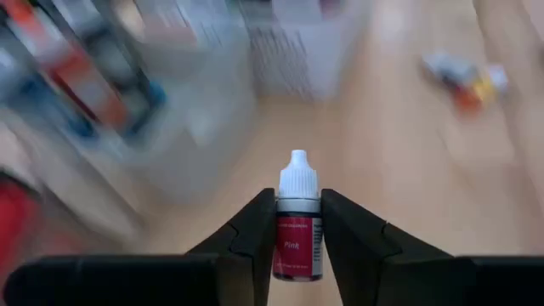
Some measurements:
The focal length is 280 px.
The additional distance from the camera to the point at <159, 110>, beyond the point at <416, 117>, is 0.05 metres.
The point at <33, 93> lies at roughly 0.22 metres from the camera.
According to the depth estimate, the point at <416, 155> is 0.21 metres from the camera.
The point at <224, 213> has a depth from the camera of 0.21 metres.
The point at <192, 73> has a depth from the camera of 0.28 metres.
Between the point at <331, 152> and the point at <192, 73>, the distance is 0.16 metres.
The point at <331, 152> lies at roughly 0.22 metres from the camera.
